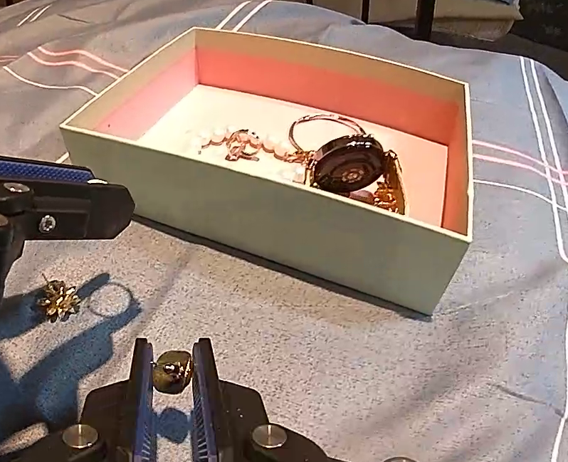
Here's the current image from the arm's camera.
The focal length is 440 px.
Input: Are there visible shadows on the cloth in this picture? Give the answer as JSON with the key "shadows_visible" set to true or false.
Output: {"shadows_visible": true}
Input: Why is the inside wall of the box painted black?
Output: The inside walls of the box are pink, not black.
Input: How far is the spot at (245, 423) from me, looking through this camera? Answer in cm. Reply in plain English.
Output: The depth is 8.2 centimeters.
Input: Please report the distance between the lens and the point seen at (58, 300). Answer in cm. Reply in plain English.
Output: Roughly 17.1 centimeters.
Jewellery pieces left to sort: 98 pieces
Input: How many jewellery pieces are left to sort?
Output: 98 pieces
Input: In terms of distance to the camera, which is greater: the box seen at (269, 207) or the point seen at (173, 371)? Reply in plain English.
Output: That would be the box.
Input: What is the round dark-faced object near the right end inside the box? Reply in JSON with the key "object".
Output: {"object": "watch"}
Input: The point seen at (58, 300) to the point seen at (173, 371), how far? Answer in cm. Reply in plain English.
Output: My estimate is 9.0 centimeters.
